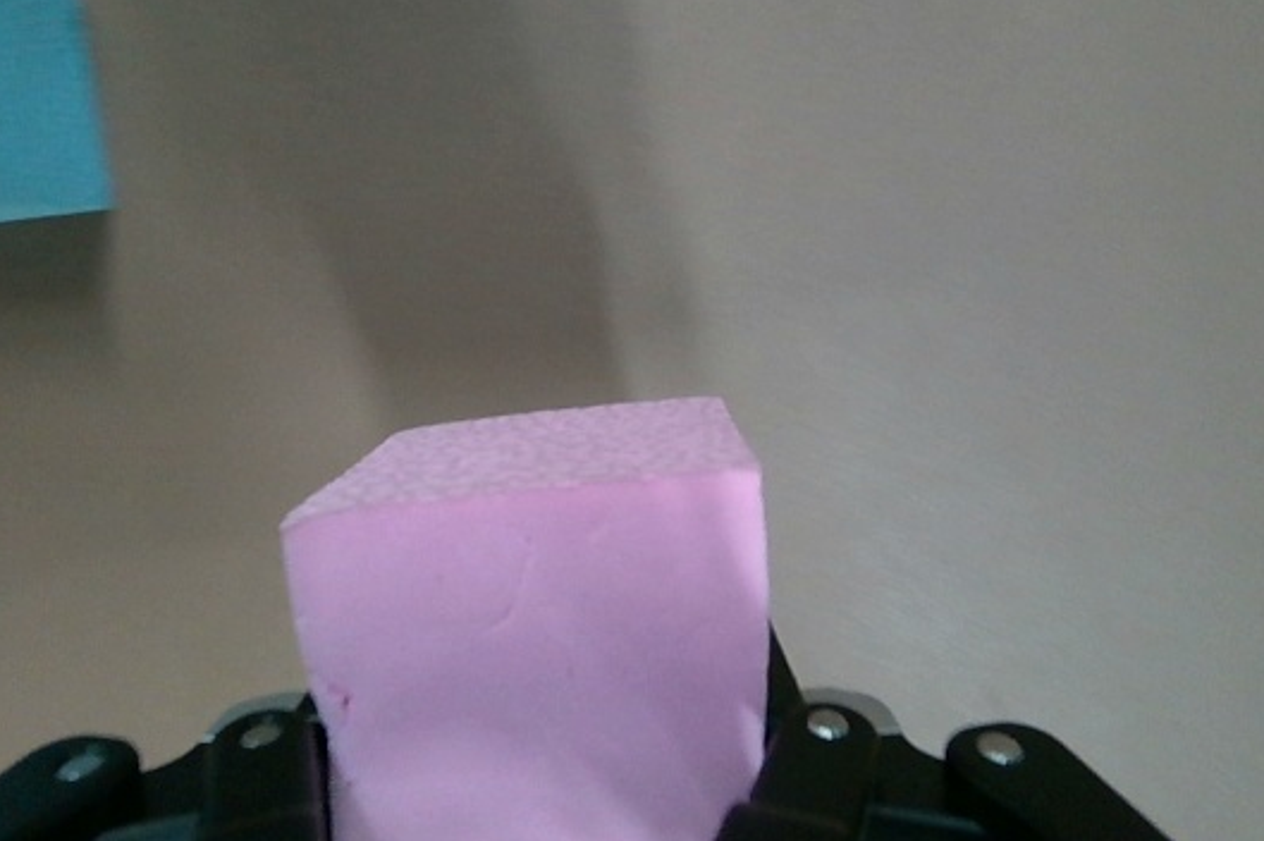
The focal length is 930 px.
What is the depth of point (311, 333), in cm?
25.9
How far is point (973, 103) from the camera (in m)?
0.246
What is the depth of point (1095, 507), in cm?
25.4
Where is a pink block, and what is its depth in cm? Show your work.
Pixel: (531, 591)
Endpoints: (306, 665), (765, 625)
Span in pixels = sqrt((765 - 306)**2 + (665 - 625)**2) = 461 px
Real span ~ 5.8 cm
Distance = focal length * real span / span in pixels = 930 * 5.8 / 461 = 11.7 cm
